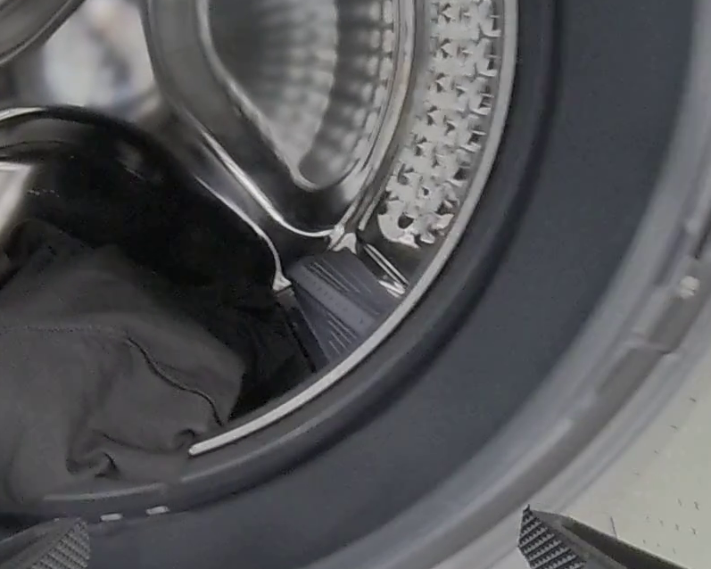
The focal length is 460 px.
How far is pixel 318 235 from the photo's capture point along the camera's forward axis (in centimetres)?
42.9

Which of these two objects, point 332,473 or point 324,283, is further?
point 324,283

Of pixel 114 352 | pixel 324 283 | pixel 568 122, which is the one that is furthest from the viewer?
pixel 324 283

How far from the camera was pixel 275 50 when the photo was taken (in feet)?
1.09

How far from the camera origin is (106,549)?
0.15m

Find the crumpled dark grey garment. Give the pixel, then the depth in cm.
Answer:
[82,372], 15.5 cm

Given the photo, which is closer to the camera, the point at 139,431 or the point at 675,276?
the point at 675,276

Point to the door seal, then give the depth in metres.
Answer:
[597,138], 0.123 metres

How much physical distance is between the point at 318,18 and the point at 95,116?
7.54 inches

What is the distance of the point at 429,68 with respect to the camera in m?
0.37

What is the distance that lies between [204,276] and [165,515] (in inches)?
10.19

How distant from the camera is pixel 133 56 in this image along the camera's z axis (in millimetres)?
265

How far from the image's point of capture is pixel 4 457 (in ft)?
0.45

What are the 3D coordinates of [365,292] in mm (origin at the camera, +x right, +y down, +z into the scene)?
(7, 6, 346)

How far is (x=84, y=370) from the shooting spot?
156 millimetres

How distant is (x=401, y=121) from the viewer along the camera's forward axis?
397mm

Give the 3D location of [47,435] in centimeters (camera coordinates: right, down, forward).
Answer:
(-11.1, 5.6, 14.1)

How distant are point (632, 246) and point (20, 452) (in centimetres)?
21.1

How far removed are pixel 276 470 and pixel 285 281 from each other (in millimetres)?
248
